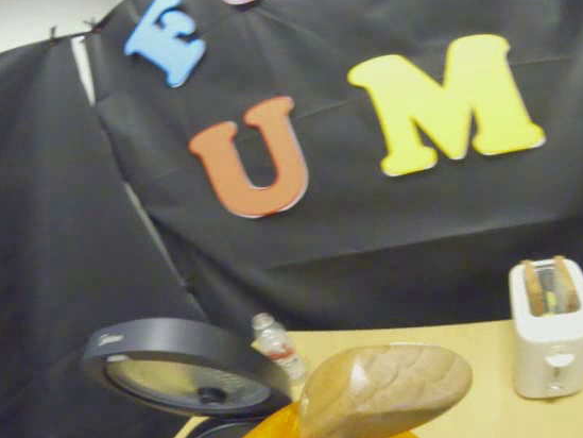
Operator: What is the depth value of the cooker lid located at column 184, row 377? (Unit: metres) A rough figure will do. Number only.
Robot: 0.36
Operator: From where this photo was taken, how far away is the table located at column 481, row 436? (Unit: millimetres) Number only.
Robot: 355
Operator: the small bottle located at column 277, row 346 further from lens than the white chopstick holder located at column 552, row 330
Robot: yes
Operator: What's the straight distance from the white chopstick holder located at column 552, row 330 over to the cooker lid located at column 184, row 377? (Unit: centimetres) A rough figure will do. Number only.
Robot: 49
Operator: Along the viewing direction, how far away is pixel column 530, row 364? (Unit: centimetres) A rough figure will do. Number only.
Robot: 36
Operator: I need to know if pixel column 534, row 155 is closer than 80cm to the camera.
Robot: yes
